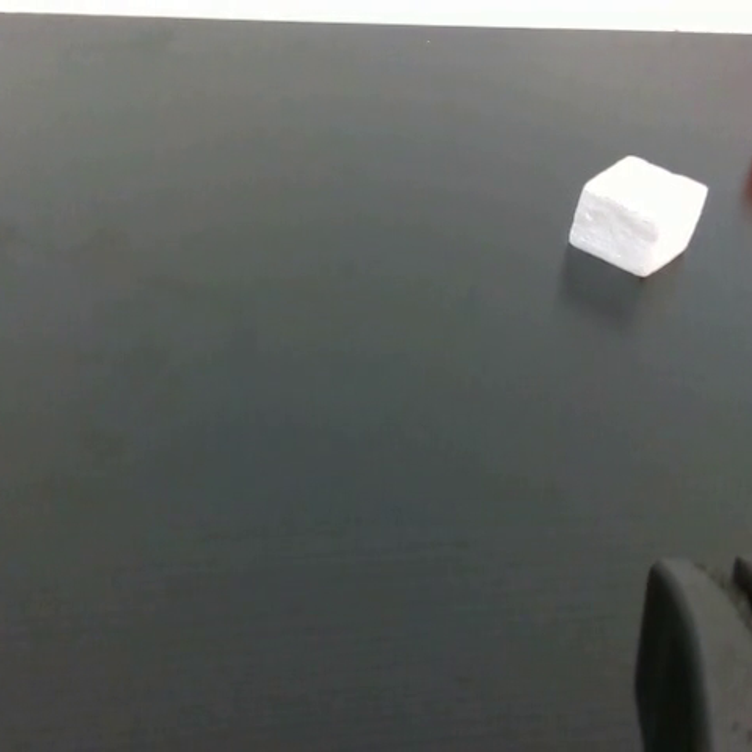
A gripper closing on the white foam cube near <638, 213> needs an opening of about 1.9 inches.
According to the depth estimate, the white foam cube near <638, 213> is 14.2 inches from the camera.
